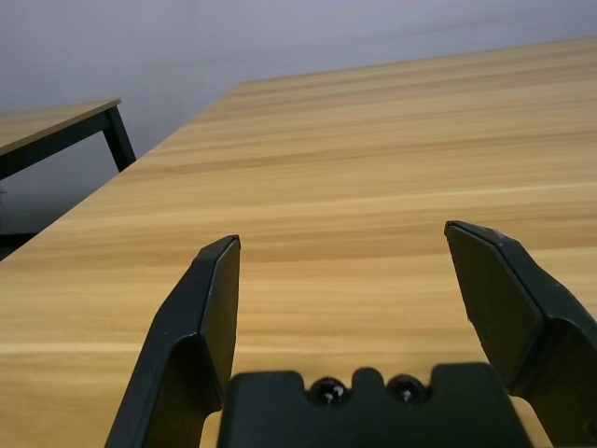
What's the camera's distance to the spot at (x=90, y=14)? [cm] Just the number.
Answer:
97.5
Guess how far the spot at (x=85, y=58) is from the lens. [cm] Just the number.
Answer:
104.0
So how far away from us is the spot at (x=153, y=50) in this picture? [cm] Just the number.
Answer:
99.4
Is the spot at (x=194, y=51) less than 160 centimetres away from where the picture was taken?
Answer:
Yep.
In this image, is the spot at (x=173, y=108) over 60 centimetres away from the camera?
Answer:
Yep.
